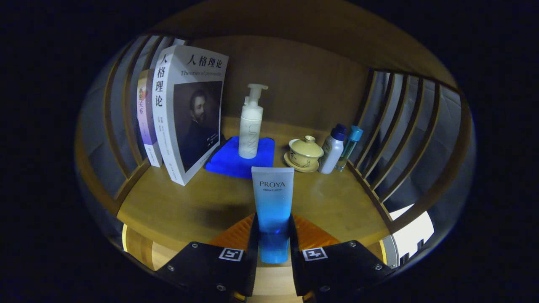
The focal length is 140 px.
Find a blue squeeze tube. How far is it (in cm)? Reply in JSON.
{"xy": [273, 202], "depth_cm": 11.8}
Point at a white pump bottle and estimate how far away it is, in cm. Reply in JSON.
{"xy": [251, 124], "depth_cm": 25.2}
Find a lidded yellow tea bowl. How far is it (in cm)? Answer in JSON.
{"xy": [305, 154], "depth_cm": 27.6}
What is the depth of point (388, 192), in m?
0.210
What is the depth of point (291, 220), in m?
0.125
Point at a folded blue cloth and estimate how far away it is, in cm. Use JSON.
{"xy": [237, 161], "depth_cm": 27.2}
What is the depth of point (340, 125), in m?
0.266
